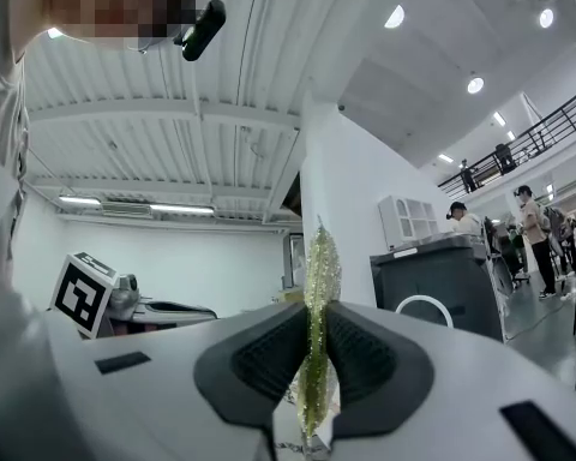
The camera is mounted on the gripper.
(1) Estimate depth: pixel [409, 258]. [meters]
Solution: around 0.765 m
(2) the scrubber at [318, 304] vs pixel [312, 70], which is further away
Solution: pixel [312, 70]
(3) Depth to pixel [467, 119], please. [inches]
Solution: around 126.6 in
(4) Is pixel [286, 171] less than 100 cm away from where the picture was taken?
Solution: nope
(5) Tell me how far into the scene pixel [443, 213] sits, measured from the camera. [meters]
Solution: around 2.557 m
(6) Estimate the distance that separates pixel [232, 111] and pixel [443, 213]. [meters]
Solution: around 3.617 m
